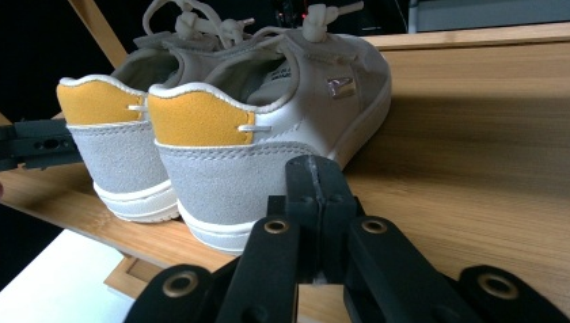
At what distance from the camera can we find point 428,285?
0.172 ft

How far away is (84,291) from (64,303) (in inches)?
0.97

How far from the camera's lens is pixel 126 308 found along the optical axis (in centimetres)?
32.9

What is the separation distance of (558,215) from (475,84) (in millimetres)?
95

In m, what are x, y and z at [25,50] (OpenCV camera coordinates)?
(-0.802, -0.342, 0.899)

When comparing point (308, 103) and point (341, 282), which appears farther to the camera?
point (308, 103)

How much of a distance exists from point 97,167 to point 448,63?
21.9 cm

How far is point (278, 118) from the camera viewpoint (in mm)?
101

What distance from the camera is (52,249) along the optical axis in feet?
1.39

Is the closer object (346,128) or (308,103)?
(308,103)

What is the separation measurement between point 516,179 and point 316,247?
10.2cm

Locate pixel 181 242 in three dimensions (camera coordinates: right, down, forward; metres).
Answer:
(-0.048, 0.038, 0.136)

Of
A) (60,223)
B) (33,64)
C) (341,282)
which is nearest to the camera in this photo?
(341,282)

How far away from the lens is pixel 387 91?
15.4 centimetres

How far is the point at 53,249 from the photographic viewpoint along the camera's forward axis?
424 mm

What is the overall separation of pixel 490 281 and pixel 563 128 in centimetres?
12.8

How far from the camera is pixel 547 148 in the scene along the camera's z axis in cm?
13.1

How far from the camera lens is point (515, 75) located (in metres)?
0.17

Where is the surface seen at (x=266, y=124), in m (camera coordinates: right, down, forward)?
(-0.006, -0.013, 0.100)

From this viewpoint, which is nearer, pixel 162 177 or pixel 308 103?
pixel 308 103

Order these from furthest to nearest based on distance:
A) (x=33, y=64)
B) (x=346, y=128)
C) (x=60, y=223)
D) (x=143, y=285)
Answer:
(x=33, y=64)
(x=143, y=285)
(x=60, y=223)
(x=346, y=128)

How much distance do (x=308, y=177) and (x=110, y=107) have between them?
0.294 ft

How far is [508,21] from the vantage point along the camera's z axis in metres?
1.41
